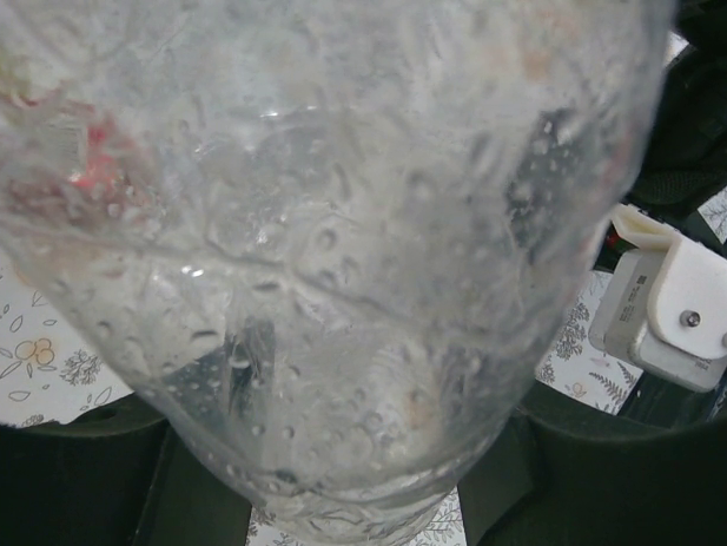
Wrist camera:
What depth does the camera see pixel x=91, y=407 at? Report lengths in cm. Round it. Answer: 24 cm or so.
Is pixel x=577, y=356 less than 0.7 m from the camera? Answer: Yes
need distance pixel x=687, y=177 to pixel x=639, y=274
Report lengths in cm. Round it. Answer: The distance is about 7 cm.
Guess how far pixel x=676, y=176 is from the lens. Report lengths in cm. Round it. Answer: It's about 20 cm away.
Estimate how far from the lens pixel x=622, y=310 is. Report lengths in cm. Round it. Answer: 16 cm, roughly.
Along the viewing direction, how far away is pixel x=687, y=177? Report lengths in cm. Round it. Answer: Roughly 20 cm from the viewpoint.
